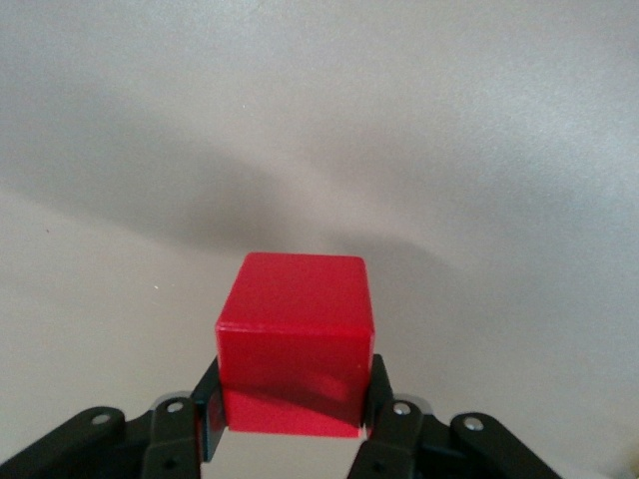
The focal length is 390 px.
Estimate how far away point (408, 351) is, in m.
0.28
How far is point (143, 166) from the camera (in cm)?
23.3
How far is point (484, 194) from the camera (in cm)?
22.6
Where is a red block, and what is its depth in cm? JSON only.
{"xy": [296, 331], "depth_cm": 11.9}
